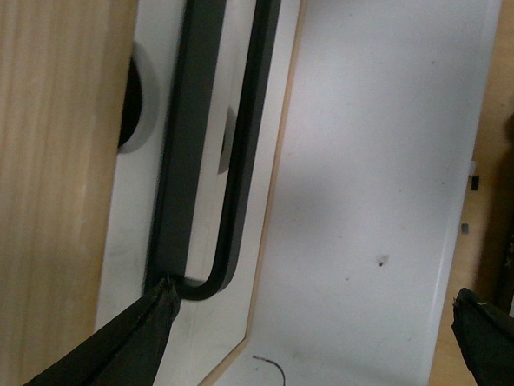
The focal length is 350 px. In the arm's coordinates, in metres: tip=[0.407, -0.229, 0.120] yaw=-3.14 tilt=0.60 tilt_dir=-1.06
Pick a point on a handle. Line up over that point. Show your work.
Handle: at (187, 156)
Going straight down, the gripper lands at: (359, 236)
Error right in the image: about -0.062 m
Error up in the image: about 0.044 m
Image right, in the arm's axes = (cos(yaw), sin(yaw)) = (cos(-3.14), sin(-3.14)) = (-1.000, -0.002)
Image up, in the arm's axes = (-sin(yaw), cos(yaw)) = (0.002, -1.000)
Move = error right * image right + error up * image up = -0.062 * (-1.000, -0.002) + 0.044 * (0.002, -1.000) = (0.062, -0.044) m
New position = tip + move = (0.407, -0.229) + (0.062, -0.044) = (0.469, -0.273) m
Distance to move = sqrt(0.062^2 + (-0.044)^2) = 0.076 m
Lined up before moving (within 0.02 m)? 0.076 >= 0.02, so no
